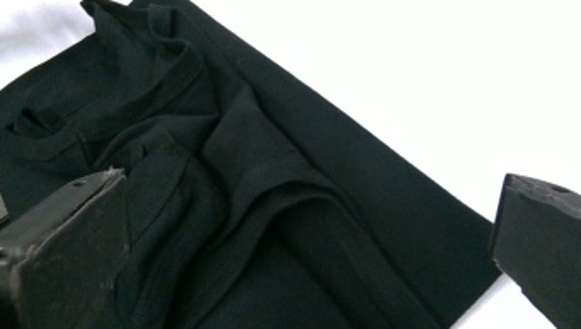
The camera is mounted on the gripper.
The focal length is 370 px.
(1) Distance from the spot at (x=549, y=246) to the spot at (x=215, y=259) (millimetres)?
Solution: around 159 mm
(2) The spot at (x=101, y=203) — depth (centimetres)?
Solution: around 7.0 cm
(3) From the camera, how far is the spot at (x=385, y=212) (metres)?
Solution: around 0.202 m
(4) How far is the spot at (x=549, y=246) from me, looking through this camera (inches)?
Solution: around 3.1 in
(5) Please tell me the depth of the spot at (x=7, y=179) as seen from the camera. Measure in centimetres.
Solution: around 26.6 cm
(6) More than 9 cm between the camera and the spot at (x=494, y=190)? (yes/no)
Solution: yes
